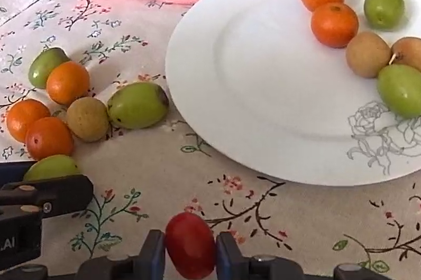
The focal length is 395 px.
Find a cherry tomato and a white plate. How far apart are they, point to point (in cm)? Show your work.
Cherry tomato: pixel (190, 253), depth ≈ 13.6 cm
White plate: pixel (272, 88), depth ≈ 23.5 cm
Gap in the image plane ≈ 8.9 cm
Depth gap = 23.5 - 13.6 = 9.9 cm
Distance = sqrt(gap in the image plane^2 + depth gap^2) = sqrt(8.9^2 + 9.9^2) = 13.3 cm
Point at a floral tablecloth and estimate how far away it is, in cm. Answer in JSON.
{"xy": [378, 231], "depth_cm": 17.4}
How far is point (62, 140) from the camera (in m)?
0.23
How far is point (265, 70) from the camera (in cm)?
24.5
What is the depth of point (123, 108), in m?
0.23
